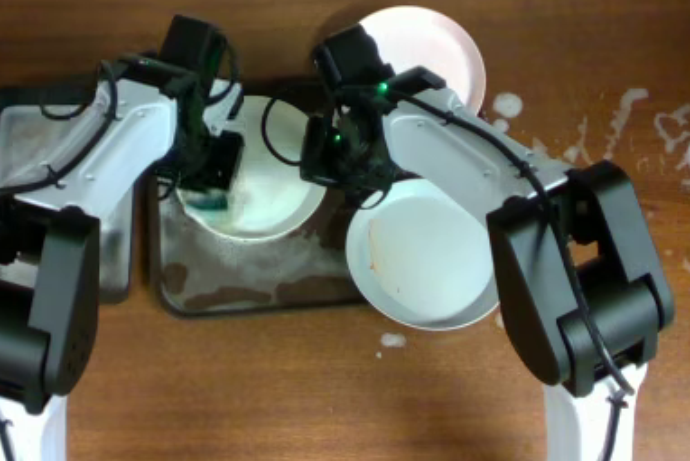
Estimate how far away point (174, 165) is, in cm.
81.5
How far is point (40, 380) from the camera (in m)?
0.52
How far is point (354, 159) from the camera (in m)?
0.82
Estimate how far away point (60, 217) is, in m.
0.51
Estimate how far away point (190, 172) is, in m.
0.84
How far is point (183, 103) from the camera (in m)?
0.69
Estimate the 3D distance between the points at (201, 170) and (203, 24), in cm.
15.5
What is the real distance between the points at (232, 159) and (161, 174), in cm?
7.6
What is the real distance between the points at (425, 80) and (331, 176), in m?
0.20
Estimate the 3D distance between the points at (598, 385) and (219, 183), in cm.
42.3
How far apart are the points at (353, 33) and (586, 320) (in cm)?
35.8
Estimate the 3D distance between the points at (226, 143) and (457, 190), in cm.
30.7
